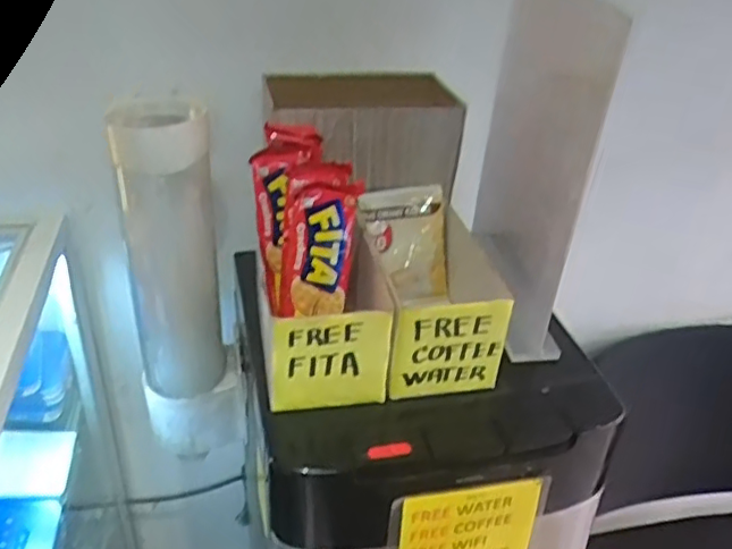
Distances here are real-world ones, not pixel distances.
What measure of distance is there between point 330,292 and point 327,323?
64 millimetres

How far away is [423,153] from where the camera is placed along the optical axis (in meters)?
0.665

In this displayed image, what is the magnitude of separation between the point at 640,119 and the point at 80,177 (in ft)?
2.334

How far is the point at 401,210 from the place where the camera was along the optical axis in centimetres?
67.9

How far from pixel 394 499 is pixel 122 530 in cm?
71.1

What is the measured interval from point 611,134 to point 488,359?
0.234 m

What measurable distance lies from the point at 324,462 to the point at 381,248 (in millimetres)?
240

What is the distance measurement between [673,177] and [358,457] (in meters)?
0.470

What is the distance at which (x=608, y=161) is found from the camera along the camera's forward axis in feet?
2.315

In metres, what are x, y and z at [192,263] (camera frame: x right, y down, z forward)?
(-0.163, -0.010, 0.634)

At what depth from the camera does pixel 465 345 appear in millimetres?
558

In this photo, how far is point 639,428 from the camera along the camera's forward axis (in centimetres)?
121.7

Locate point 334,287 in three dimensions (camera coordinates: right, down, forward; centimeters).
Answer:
(-2.7, 1.1, 57.7)

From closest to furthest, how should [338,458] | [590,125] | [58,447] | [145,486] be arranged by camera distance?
[338,458] < [590,125] < [58,447] < [145,486]

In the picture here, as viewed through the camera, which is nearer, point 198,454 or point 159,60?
point 198,454

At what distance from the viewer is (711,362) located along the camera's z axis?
1.168 m

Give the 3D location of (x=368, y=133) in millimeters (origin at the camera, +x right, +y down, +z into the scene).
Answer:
(2, -133, 638)

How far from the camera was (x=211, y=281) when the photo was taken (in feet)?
2.175

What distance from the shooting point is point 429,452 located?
534mm

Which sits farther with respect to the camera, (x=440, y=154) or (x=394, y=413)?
(x=440, y=154)

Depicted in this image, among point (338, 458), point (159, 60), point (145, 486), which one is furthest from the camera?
point (145, 486)

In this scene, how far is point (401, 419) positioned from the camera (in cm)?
55.4
